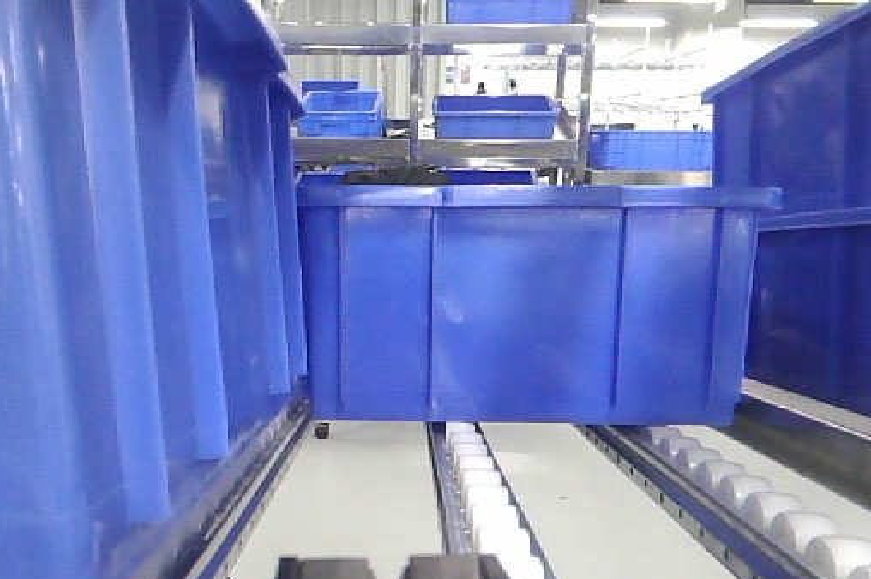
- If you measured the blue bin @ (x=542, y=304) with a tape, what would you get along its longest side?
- roughly 0.310 metres
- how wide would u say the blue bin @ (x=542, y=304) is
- roughly 0.170 metres
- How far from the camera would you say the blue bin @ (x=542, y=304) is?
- roughly 0.621 metres
